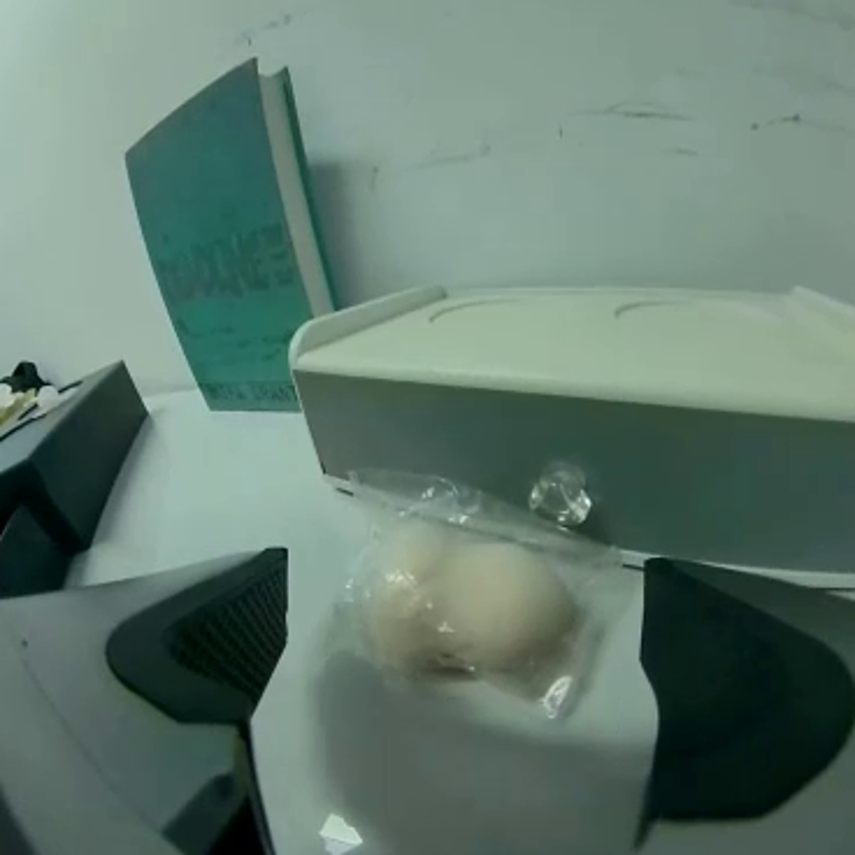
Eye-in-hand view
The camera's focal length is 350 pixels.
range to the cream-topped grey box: 9.1 cm
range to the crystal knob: 10.5 cm
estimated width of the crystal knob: 1.9 cm
